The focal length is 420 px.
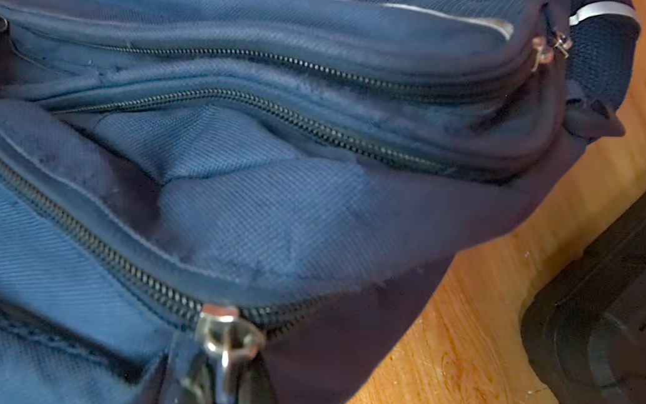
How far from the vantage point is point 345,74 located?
10.8 centimetres

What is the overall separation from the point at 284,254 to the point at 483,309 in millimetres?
292

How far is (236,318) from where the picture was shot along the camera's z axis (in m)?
0.090

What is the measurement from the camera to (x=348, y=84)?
0.110 meters

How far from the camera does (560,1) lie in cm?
28.0

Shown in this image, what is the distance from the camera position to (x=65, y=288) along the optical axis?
10.3 centimetres

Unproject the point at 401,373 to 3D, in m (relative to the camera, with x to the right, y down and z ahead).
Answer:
(0.049, 0.109, 0.336)

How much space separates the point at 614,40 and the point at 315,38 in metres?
0.242

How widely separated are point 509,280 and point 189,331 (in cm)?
31.4

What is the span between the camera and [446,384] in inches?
13.59

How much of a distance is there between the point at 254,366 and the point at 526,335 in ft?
1.000

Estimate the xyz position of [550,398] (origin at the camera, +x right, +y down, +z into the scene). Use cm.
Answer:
(15.3, 12.5, 36.8)

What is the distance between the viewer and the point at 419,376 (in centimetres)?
34.0

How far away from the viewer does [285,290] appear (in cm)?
9.7

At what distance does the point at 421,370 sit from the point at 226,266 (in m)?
0.277

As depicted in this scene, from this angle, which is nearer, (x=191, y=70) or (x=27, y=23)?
(x=191, y=70)

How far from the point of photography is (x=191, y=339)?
0.098 m

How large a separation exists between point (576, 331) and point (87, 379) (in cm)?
29.9

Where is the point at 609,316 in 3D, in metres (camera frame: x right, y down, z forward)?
(0.163, 0.059, 0.311)
